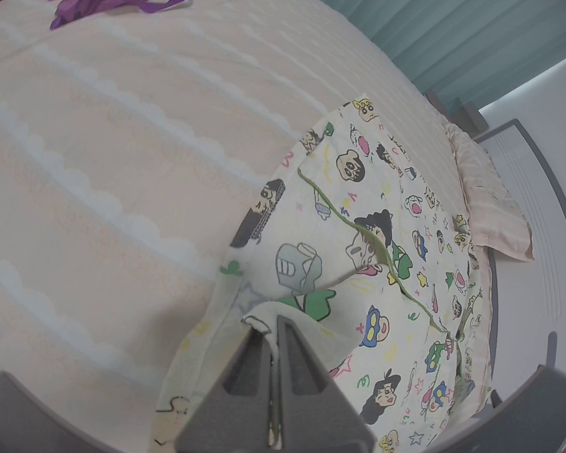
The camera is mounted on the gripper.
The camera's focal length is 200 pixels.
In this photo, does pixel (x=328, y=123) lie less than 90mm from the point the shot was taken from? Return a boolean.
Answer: false
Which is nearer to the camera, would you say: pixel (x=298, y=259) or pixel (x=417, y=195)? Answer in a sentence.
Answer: Between pixel (x=298, y=259) and pixel (x=417, y=195), the lens is nearest to pixel (x=298, y=259).
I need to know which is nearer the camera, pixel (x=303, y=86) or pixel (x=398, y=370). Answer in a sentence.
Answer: Comparing pixel (x=303, y=86) and pixel (x=398, y=370), the smaller distance from the camera belongs to pixel (x=398, y=370).
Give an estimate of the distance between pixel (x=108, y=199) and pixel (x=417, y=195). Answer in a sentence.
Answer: The vector from pixel (x=108, y=199) to pixel (x=417, y=195) has a length of 390mm.
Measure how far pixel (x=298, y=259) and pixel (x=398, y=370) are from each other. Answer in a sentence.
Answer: The direct distance between pixel (x=298, y=259) and pixel (x=398, y=370) works out to 178mm.
